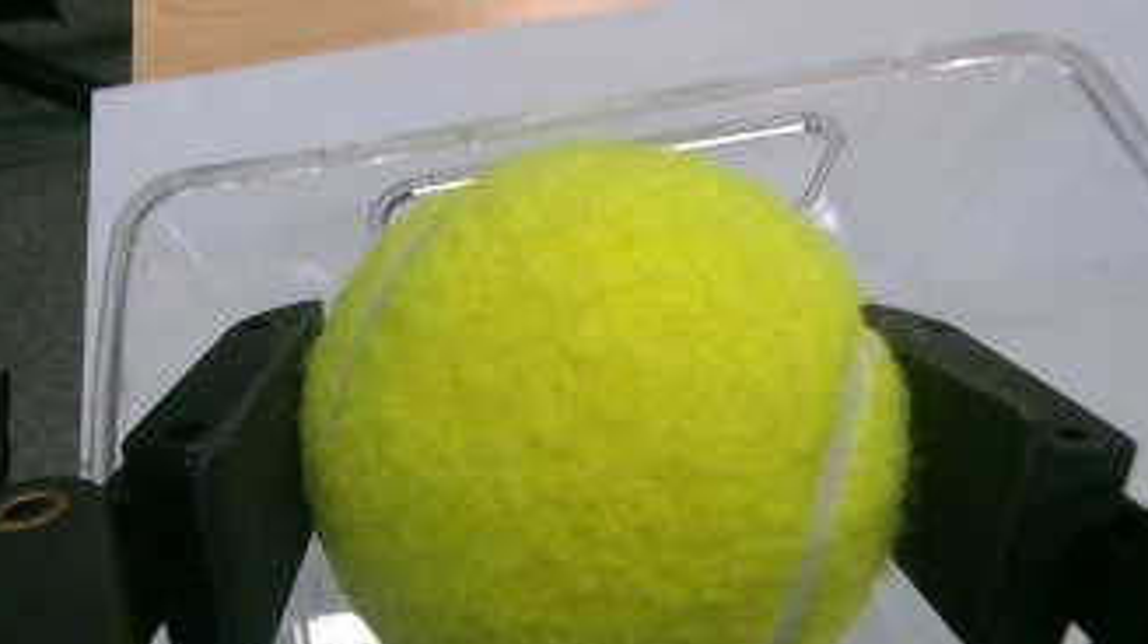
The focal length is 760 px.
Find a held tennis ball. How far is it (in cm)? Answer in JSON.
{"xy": [600, 435], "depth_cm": 7.3}
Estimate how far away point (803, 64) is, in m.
0.230
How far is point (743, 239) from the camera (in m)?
0.081
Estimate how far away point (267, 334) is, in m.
0.096
